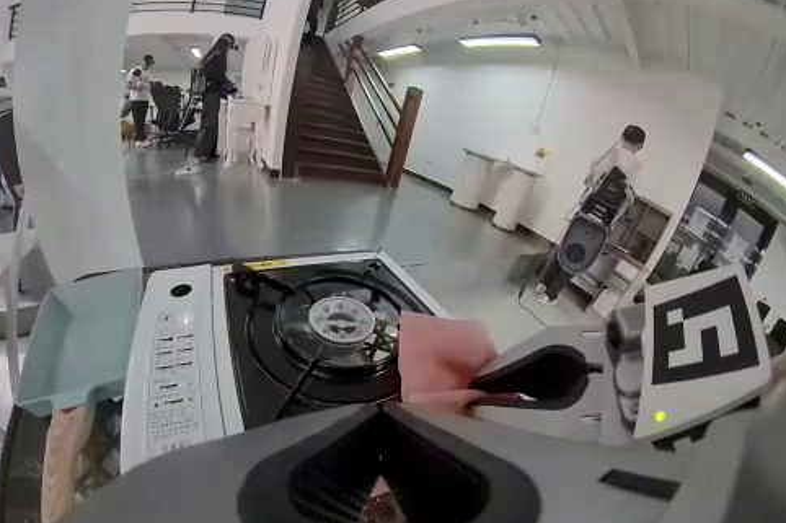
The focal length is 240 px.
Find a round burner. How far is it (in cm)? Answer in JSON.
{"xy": [338, 320], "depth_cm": 25.3}
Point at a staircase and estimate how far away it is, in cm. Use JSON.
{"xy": [328, 144], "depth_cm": 282.4}
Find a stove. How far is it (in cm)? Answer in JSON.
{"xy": [255, 344], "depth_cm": 19.6}
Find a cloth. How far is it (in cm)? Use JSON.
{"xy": [444, 355], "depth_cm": 20.2}
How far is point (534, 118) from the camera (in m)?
2.366
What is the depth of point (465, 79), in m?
2.856
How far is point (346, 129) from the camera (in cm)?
309.0
